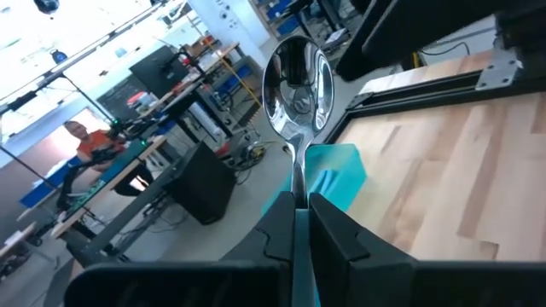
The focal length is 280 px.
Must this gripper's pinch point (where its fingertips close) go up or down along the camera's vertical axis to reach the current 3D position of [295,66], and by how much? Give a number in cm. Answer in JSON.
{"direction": "up", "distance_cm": 5.7}

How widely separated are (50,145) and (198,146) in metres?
2.096

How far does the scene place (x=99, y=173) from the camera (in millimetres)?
2707

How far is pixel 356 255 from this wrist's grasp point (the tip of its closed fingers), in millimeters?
50

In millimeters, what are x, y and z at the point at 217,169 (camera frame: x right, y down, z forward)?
(-589, 133, 2793)

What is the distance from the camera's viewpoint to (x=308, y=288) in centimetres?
8.9

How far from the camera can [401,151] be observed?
1.661 ft

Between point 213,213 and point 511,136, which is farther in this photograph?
point 213,213

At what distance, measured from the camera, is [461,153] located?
42.4 cm

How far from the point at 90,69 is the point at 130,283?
5.388 metres

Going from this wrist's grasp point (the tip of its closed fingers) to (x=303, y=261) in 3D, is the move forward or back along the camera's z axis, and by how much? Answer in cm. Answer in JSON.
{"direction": "back", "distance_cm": 1.9}

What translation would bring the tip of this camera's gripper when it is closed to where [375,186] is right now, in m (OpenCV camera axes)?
(0.164, 0.034, 0.370)

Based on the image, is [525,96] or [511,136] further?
[525,96]

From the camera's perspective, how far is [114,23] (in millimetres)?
4492

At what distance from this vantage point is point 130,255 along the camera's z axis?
317.2 centimetres

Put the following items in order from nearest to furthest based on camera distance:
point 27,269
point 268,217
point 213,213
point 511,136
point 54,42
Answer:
point 268,217, point 511,136, point 213,213, point 54,42, point 27,269

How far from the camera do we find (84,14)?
14.003 ft

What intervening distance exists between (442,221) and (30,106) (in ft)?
15.034

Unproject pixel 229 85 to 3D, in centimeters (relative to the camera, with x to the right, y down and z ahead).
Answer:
(-75.1, -116.0, 455.5)

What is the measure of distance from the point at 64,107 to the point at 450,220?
4477 millimetres

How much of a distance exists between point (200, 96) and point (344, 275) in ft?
11.906

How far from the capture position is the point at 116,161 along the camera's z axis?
257.4cm

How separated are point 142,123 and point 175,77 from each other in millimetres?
642

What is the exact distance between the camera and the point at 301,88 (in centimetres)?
11.7

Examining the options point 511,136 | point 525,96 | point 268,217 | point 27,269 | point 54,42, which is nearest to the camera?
point 268,217

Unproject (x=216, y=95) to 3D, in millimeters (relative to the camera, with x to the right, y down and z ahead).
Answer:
(-819, -832, 3822)

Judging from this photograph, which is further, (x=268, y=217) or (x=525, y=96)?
(x=525, y=96)
